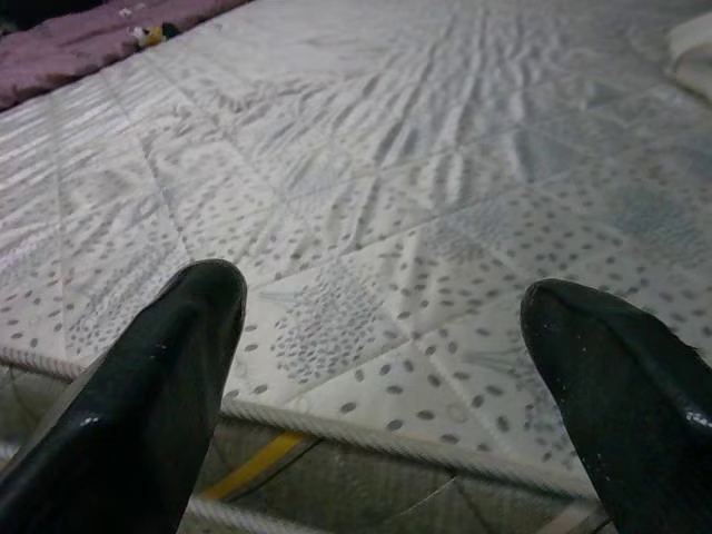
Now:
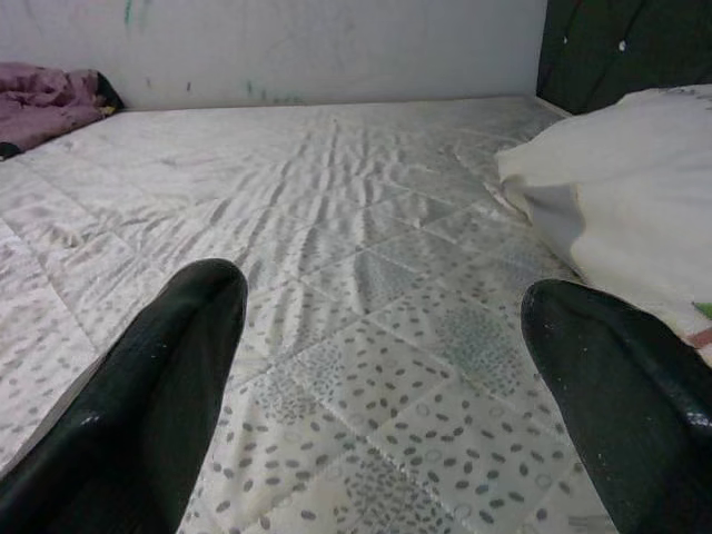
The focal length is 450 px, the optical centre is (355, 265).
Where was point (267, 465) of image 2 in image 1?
[440, 291]
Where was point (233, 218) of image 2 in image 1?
[384, 92]
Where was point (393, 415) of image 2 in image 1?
[562, 268]
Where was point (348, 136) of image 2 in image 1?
[500, 19]
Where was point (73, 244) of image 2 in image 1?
[239, 109]
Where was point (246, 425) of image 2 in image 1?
[417, 259]
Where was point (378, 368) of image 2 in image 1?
[545, 229]
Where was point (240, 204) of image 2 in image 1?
[390, 80]
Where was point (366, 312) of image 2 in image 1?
[530, 181]
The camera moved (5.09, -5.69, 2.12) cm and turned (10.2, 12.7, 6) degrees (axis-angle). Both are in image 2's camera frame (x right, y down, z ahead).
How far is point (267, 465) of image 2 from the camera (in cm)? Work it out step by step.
Same point in image 1: (440, 291)
Lens distortion: small
Without the rotation = (440, 291) rotated by (-10.2, -12.7, -6) degrees = (347, 368)
Parallax in y = 368 − 465 = -97 px
Pixels from centre = 368 − 265 = 103 px
Depth = (focal length × move down − pixels from centre × move ahead) / parallax = (450 × (-5.69) − 103 × 2.12) / (-97) = (-2560.5 − 218.36) / (-97) = -2778.86 / (-97) = 28.6 cm
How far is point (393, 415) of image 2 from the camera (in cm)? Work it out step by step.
Same point in image 1: (562, 268)
Lens distortion: small
Without the rotation = (562, 268) rotated by (-10.2, -12.7, -6) degrees = (456, 331)
Parallax in y = 331 − 415 = -84 px
Pixels from centre = 331 − 265 = 66 px
Depth = (focal length × move down − pixels from centre × move ahead) / parallax = (450 × (-5.69) − 66 × 2.12) / (-84) = (-2560.5 − 139.92) / (-84) = -2700.42 / (-84) = 32.1 cm
